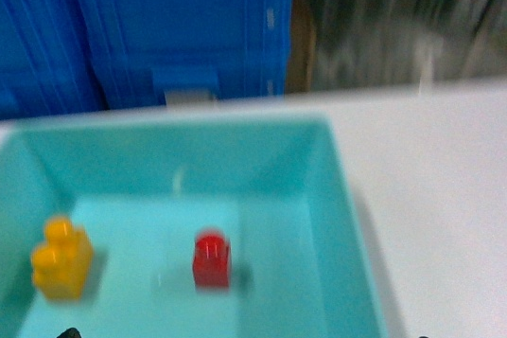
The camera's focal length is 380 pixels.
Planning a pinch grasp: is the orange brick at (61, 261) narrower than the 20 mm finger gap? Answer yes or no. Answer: No
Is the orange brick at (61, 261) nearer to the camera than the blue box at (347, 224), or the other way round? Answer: The blue box
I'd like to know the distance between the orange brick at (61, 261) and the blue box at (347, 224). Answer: Approx. 233 mm
